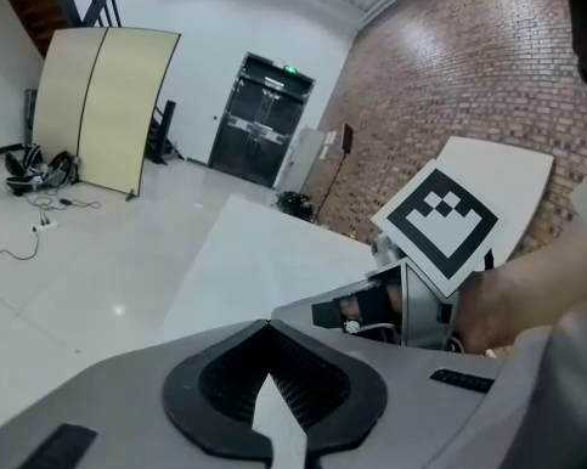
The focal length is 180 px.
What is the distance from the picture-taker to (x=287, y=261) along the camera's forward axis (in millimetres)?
344

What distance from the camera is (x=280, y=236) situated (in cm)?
42.6

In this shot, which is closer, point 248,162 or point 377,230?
point 377,230

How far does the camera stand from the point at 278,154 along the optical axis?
16.099 ft

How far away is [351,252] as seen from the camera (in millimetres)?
552

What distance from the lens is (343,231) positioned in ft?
8.28

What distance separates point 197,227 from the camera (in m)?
1.74

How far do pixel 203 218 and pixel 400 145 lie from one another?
8.040 ft

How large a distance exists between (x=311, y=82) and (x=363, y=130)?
2875mm

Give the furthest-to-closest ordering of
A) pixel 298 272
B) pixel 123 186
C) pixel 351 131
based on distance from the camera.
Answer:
pixel 351 131, pixel 123 186, pixel 298 272

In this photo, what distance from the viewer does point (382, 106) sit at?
2309 millimetres

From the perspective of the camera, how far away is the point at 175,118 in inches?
143.81

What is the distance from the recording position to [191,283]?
204 mm

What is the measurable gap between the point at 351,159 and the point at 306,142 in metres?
1.63

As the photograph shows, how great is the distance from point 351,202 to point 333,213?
405 mm

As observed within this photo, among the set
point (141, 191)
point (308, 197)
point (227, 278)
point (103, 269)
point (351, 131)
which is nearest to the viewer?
point (227, 278)

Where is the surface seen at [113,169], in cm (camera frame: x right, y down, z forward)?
(-193.5, -72.1, 137.8)

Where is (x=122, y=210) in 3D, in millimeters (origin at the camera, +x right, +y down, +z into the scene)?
(-1670, -233, 1341)

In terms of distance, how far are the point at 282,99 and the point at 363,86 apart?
2.27 m

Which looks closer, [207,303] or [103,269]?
[207,303]

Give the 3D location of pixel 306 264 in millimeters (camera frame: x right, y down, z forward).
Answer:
(27, 60, 369)

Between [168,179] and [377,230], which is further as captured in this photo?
[168,179]

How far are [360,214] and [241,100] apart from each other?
4.25m
